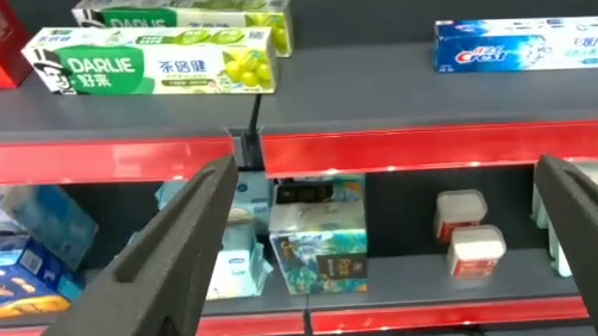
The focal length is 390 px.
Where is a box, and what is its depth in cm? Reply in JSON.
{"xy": [570, 43], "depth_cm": 37.3}
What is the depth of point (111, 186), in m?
0.757
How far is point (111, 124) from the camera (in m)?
0.349
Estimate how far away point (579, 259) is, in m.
0.103
